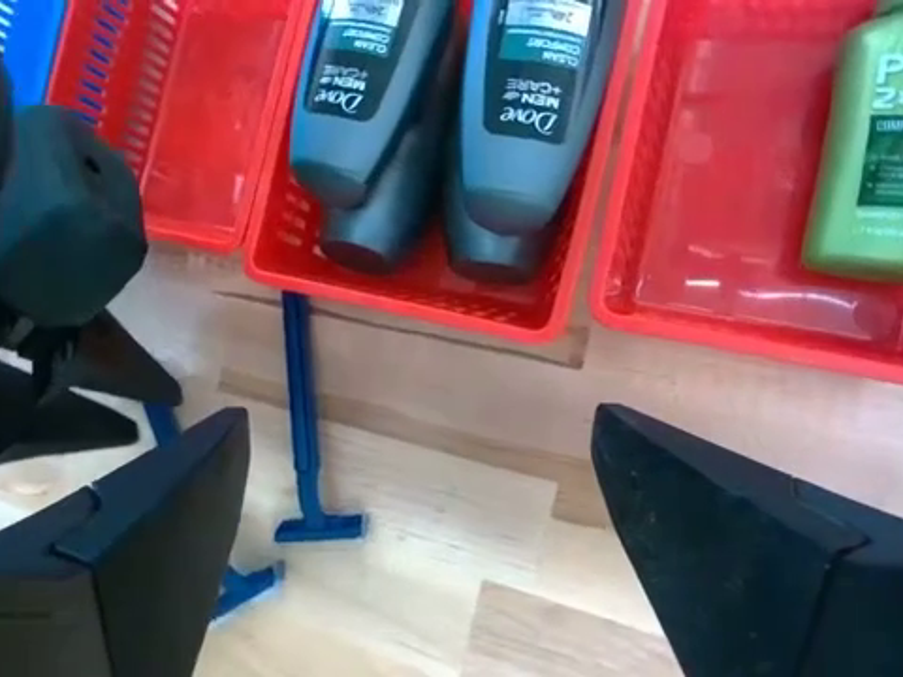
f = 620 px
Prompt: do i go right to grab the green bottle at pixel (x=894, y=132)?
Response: Yep.

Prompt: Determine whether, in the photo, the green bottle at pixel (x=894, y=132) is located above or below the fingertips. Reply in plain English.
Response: The green bottle at pixel (x=894, y=132) appears above the fingertips in the photo.

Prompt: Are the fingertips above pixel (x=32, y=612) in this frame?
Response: Yep.

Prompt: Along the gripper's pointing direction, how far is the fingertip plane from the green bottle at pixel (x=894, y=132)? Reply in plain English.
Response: The fingertips would come level with the green bottle at pixel (x=894, y=132) after a forward move of 4.2 inches.

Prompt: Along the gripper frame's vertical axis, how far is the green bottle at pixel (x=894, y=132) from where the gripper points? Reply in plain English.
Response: The gripper's vertical error to the green bottle at pixel (x=894, y=132), expressed in its own frame, is 1.9 inches up.

